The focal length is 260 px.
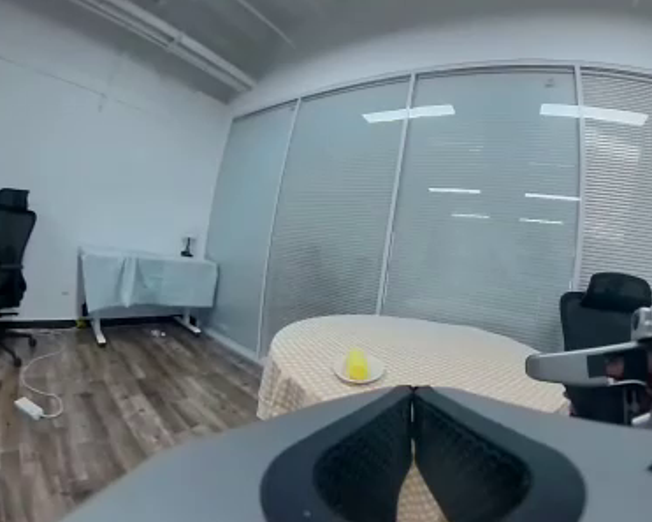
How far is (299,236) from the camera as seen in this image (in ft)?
6.835

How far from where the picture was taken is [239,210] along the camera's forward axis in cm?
260.9

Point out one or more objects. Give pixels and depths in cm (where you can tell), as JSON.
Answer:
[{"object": "wood floor", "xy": [102, 401]}, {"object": "yellow corn cob", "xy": [355, 366], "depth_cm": 57.5}, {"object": "round table", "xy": [452, 352], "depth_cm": 81.0}]

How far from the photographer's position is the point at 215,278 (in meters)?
2.739

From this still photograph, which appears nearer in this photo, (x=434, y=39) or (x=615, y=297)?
(x=615, y=297)

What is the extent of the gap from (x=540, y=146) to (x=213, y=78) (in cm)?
341.1

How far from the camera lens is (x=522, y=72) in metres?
1.128

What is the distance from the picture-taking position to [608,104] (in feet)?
2.627

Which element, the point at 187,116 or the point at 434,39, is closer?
the point at 434,39

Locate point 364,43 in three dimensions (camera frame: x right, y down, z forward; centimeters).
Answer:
(21.9, -187.2, 190.0)

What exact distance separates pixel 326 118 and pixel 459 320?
1835 mm

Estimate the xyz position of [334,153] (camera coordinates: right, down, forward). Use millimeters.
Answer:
(42, -808, 1948)

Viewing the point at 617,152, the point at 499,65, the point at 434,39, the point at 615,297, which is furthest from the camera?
the point at 434,39

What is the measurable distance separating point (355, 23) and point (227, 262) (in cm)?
256.7

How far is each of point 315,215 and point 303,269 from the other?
41.6cm

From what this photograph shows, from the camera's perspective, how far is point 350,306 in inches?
68.93

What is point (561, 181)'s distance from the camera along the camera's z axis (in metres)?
0.998

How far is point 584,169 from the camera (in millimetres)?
914
